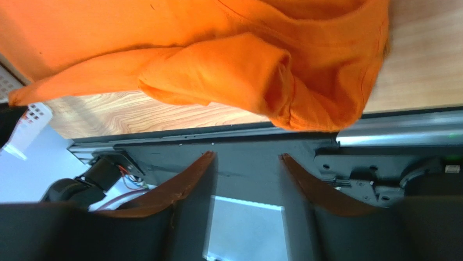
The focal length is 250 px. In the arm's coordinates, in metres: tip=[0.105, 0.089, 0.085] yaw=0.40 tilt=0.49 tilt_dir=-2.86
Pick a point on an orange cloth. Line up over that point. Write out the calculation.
Orange cloth: at (134, 51)
Spot straight below the gripper: (291, 80)
Error right in the image ≈ -0.167 m
Error up in the image ≈ -0.016 m (as if seen from straight overhead; perspective puts the point's pixel above the landing spot)
Image right, in the arm's axes = (cos(yaw), sin(yaw)) = (cos(0.40), sin(0.40)) = (0.921, 0.389)
Image up, in the arm's axes = (-sin(yaw), cos(yaw)) = (-0.389, 0.921)
Move = error right × image right + error up × image up = -0.167 × (0.921, 0.389) + (-0.016) × (-0.389, 0.921) = (-0.148, -0.080) m
New position = tip + move = (0.105, 0.089) + (-0.148, -0.080) = (-0.043, 0.009) m
Length of the move = √((-0.148)² + (-0.080)²) = 0.168 m
Lined up before the move (within 0.02 m)? 0.168 ≥ 0.02, so no
